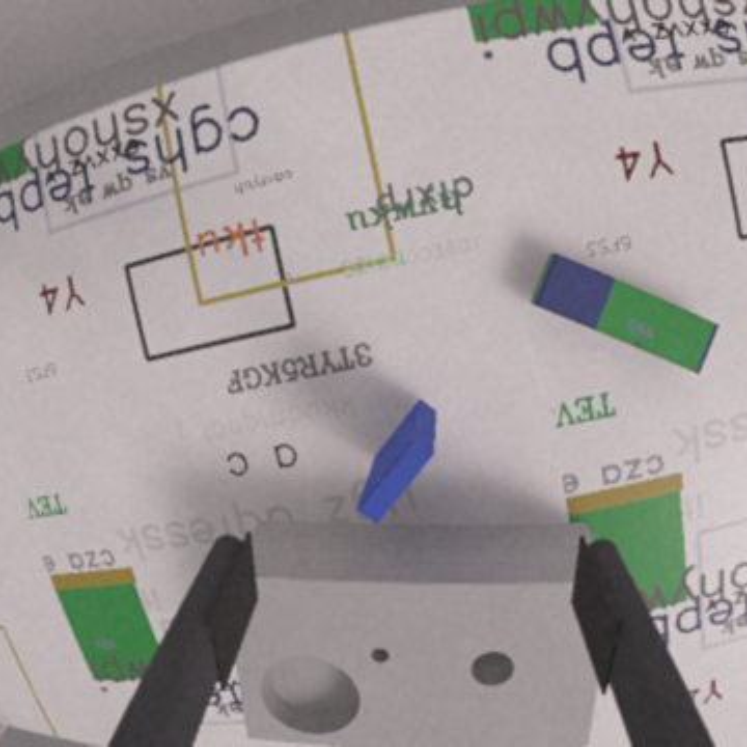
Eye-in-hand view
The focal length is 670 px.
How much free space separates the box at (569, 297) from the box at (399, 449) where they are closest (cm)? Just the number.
4.9
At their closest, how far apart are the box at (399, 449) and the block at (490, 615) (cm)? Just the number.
2.2
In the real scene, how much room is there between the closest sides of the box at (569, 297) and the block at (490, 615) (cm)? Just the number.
6.7
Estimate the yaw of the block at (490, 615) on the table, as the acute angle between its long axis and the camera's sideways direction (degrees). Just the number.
1
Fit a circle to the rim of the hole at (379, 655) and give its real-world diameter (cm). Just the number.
0.6
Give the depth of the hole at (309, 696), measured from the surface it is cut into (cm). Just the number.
1.2
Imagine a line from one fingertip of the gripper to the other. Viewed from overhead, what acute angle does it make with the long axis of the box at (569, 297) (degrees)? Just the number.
20
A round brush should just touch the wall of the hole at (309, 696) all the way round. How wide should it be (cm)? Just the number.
3.5
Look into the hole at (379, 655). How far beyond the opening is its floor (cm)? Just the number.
0.6
